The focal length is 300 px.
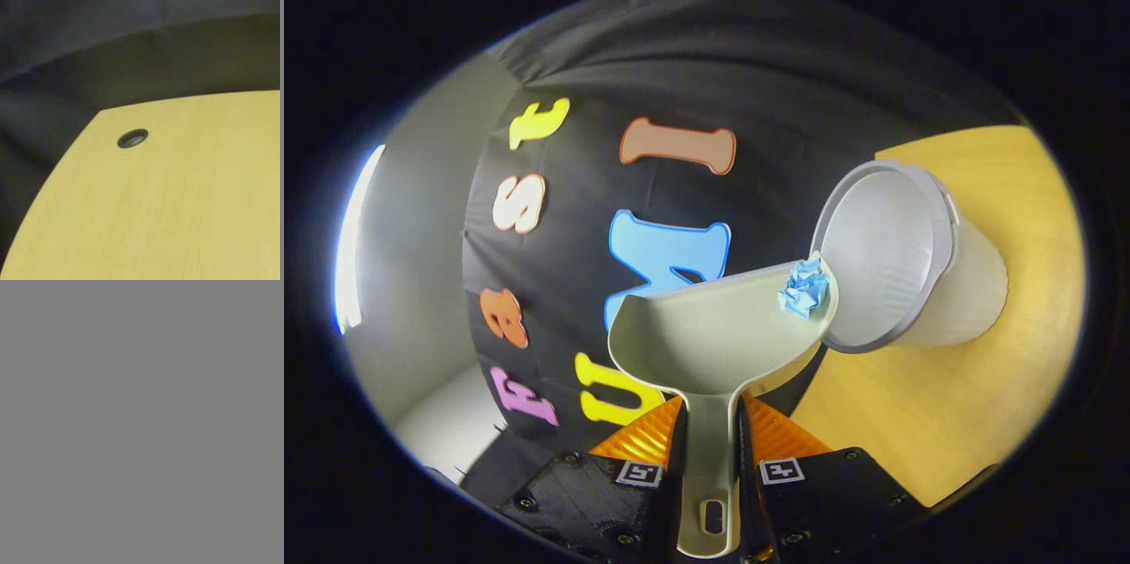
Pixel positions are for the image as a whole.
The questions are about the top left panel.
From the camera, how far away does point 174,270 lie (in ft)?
0.778

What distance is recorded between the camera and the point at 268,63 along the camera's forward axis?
465 millimetres

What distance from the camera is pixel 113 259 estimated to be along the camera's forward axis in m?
0.281

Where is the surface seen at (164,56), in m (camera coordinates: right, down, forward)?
(0.029, -0.171, 0.536)

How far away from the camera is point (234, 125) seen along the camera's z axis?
0.408 metres

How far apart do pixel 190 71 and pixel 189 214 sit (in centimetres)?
33.5

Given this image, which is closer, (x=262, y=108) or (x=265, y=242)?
(x=265, y=242)

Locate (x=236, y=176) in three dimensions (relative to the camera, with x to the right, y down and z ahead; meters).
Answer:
(0.106, 0.045, 0.310)

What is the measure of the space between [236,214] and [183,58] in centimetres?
36.2

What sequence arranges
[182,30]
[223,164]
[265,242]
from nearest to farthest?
[265,242] → [223,164] → [182,30]

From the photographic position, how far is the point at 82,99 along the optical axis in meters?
0.668

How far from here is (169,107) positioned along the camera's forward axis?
1.764 ft

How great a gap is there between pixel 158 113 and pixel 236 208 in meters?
0.299

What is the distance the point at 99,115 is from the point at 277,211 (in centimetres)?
47.6

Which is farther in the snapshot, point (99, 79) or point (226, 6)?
point (99, 79)

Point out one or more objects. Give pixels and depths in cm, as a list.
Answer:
- pale wooden desk (247, 200): 27.1 cm

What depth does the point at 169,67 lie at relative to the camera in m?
0.547

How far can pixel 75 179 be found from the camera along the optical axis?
17.56 inches
